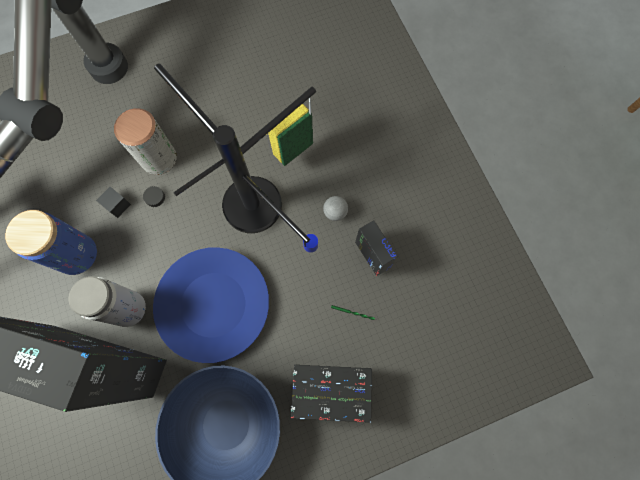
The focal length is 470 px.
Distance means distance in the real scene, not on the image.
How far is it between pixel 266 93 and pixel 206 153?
16.5 cm

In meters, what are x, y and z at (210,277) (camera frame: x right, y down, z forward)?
(-0.186, 0.064, 0.790)

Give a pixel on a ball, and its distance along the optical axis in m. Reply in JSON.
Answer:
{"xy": [335, 208], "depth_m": 0.784}

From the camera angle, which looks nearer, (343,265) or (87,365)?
(87,365)

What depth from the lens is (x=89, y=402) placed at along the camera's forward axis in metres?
0.532

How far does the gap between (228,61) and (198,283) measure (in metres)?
0.441

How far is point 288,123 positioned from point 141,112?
0.792ft

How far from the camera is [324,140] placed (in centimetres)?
86.4

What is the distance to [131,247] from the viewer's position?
808 millimetres

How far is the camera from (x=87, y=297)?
64.2cm

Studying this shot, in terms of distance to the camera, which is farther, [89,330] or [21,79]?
[89,330]

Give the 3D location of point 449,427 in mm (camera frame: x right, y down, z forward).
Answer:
(203, 294, 730)

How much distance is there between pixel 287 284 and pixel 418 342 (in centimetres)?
23.8

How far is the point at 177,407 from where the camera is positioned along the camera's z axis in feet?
2.321

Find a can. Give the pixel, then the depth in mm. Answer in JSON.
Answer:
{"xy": [145, 141], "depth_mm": 733}

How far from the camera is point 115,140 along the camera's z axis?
2.834ft

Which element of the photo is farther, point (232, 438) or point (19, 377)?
point (232, 438)

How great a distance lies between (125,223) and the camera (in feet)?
2.691

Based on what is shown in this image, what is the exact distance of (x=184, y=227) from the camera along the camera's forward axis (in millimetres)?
818
